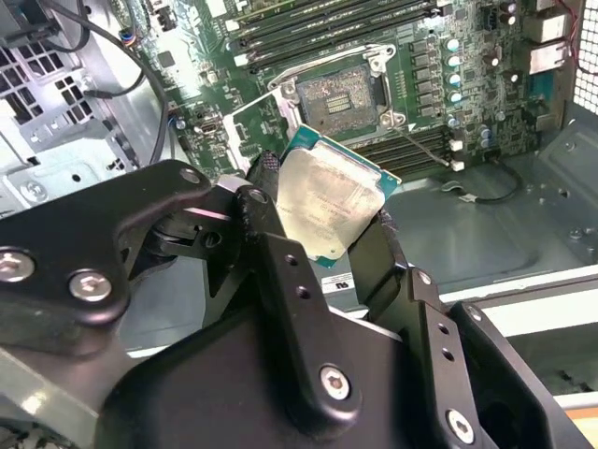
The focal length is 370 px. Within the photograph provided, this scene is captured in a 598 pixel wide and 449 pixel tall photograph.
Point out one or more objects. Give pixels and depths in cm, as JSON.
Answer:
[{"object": "cpu", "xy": [326, 201], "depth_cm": 14.4}]

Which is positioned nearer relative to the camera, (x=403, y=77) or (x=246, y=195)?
(x=246, y=195)

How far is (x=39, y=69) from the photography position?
0.889 ft

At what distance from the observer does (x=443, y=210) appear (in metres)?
0.308

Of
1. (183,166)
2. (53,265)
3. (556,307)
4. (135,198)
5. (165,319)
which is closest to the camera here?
(53,265)

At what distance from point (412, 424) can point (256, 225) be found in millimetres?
56

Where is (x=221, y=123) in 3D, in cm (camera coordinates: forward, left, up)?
(31.8, 6.5, 8.6)

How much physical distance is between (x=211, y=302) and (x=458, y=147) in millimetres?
272

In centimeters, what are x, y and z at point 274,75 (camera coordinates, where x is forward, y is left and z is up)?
(29.4, 1.8, 11.7)

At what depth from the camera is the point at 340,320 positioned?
0.087 meters

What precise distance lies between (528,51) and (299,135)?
223 millimetres

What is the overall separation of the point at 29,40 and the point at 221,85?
0.128m

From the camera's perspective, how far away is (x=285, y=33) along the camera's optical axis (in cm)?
27.4

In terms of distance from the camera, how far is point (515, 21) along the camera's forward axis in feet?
0.877

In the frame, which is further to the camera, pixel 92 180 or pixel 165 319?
pixel 165 319

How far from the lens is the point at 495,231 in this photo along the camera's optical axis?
0.889 ft

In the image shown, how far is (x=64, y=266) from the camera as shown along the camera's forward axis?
0.198 feet

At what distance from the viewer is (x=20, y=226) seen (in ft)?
0.205
